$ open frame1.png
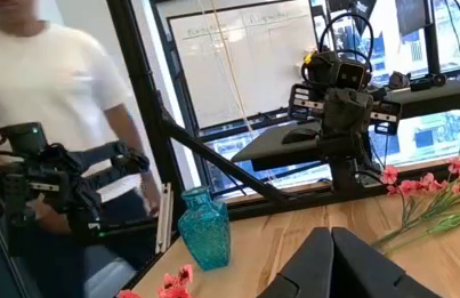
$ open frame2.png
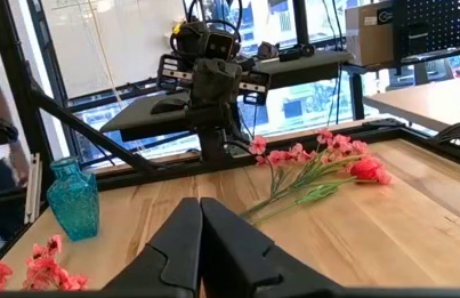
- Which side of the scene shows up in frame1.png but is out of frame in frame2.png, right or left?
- Left.
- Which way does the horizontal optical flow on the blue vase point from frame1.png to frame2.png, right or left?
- Left.
